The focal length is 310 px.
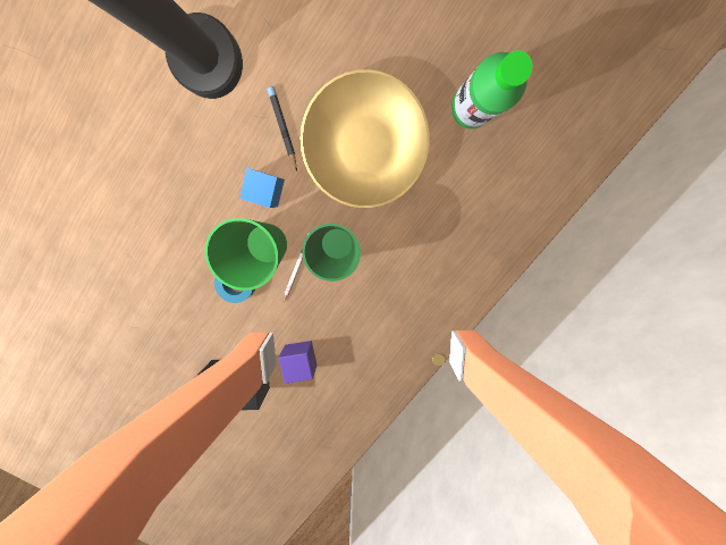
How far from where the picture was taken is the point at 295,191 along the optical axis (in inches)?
17.23

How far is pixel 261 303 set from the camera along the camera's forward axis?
1.562 ft

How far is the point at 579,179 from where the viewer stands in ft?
1.421

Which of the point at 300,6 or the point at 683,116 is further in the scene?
the point at 683,116

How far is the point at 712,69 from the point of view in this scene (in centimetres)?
77.3

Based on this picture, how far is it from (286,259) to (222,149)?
17.3 cm

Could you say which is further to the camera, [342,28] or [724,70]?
[724,70]

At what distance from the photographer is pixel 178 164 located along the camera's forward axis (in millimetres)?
430

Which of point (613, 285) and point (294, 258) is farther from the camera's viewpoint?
point (613, 285)

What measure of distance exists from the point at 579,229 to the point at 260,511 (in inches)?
38.90

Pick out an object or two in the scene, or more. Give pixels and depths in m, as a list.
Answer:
- block (297, 361): 0.451 m
- bottle (491, 89): 0.318 m
- pencil (294, 275): 0.459 m
- cup (331, 252): 0.453 m
- bowl (364, 139): 0.418 m

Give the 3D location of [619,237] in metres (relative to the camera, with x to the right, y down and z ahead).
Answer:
(0.581, -0.078, 0.698)

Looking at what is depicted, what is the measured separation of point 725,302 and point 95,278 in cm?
93.8

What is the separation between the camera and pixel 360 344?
0.491m

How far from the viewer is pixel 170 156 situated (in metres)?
0.427

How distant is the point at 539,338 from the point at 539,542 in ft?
1.259

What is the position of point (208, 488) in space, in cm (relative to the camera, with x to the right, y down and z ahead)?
(-27.9, 38.9, 55.7)

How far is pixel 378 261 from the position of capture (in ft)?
1.511
